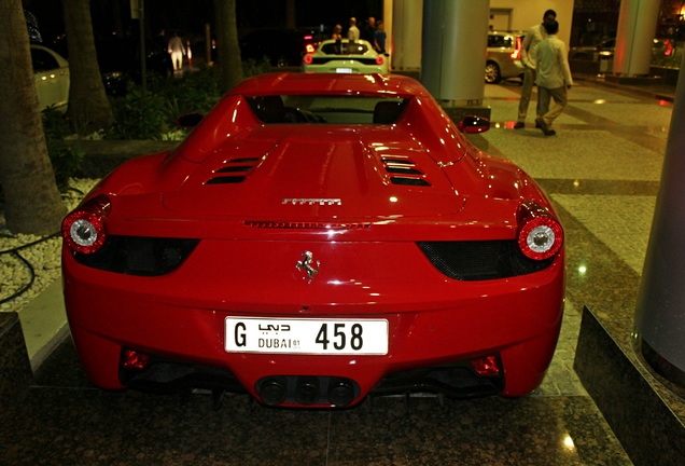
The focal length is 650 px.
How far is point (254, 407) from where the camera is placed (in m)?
2.77

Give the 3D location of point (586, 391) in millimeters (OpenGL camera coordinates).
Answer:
(1079, -698, -2877)

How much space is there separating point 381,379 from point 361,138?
1.28m

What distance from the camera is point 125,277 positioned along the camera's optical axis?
88.4 inches

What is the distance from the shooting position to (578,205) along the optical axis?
19.1 ft

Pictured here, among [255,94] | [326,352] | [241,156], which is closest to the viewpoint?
[326,352]

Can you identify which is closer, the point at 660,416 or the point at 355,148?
the point at 660,416

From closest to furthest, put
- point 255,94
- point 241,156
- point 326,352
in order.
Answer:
point 326,352, point 241,156, point 255,94

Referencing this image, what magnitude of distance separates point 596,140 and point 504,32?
12.9m

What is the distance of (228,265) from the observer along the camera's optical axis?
7.06 feet

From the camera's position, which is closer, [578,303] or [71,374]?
[71,374]

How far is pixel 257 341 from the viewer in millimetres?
2150

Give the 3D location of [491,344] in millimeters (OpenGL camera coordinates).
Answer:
(513, -383, -2236)

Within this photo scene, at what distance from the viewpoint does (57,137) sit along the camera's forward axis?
286 inches

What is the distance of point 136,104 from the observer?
805cm

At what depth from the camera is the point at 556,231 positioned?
92.0 inches

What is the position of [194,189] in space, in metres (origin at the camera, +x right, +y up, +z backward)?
(-0.56, 0.17, -2.47)

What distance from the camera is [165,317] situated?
2186 mm

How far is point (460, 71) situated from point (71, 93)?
5.66 metres

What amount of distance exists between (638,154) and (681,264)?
666 centimetres

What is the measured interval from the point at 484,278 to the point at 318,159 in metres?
0.91

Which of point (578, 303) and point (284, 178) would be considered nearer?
point (284, 178)

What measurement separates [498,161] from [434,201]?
3.01 feet
